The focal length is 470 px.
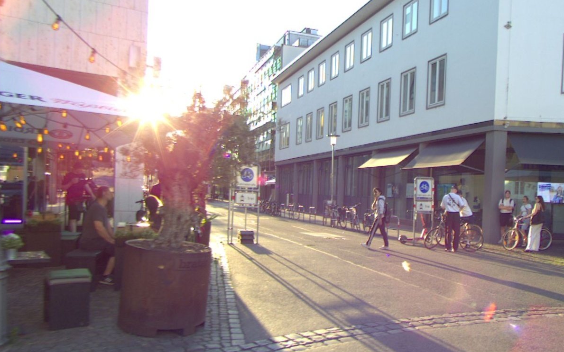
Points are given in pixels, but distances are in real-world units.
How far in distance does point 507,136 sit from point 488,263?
7.11 metres

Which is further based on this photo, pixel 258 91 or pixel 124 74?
pixel 258 91

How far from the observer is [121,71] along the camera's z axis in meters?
5.07

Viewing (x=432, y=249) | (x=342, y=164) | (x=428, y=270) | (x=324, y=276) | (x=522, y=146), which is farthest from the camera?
(x=342, y=164)

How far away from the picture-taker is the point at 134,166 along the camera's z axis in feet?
17.0

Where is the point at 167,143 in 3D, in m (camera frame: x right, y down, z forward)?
(-1.20, -0.33, 5.05)

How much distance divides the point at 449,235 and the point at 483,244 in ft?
6.78

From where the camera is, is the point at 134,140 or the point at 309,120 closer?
the point at 134,140

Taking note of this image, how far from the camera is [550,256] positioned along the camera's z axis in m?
12.4

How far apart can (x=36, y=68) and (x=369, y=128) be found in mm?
20568

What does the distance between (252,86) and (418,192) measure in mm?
10590

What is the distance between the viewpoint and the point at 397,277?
325 inches

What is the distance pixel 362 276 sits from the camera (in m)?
8.28

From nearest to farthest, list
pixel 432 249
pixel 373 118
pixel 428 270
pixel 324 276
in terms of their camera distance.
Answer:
pixel 324 276, pixel 428 270, pixel 432 249, pixel 373 118

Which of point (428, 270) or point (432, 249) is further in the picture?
point (432, 249)

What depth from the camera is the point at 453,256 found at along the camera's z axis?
11450 mm

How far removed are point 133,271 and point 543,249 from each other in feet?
41.0

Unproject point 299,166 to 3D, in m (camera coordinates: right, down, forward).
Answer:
(1.45, -0.74, 37.64)

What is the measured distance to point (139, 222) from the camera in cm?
685

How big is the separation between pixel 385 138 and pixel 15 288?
19300 millimetres

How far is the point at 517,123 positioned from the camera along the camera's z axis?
15964mm

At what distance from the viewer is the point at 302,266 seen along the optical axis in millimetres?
9377

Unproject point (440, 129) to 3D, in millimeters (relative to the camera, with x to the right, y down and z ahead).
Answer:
(6493, -1813, 18976)
